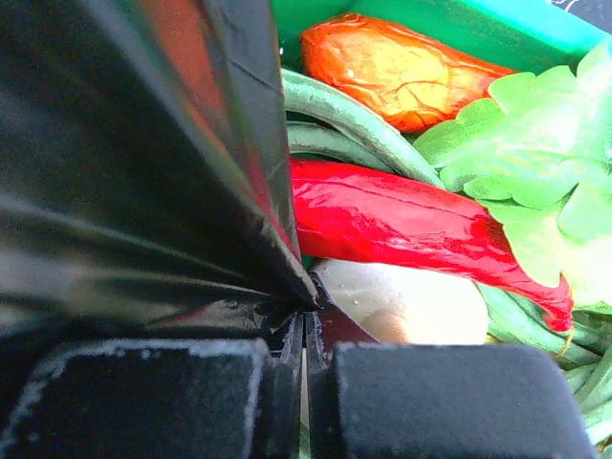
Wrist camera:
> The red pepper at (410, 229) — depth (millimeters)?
Approximately 118 millimeters.
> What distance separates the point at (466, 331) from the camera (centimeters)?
The point at (466, 331) sits about 12.3 centimeters away.
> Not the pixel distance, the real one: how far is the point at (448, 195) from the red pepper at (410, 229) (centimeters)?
About 1.9 centimeters, straight-line.
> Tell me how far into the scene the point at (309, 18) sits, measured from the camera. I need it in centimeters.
Close to 13.6 centimeters.
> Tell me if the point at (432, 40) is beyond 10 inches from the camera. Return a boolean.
False
